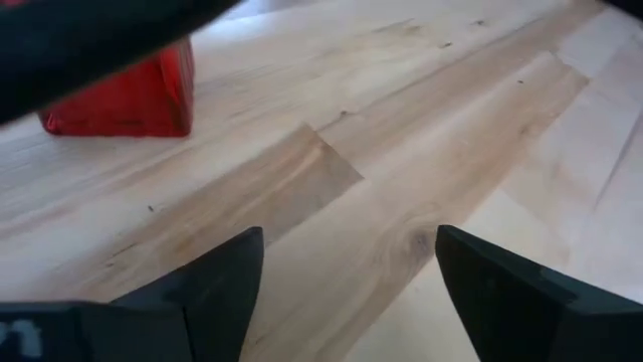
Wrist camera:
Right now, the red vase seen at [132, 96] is ten centimetres from the gripper tips.
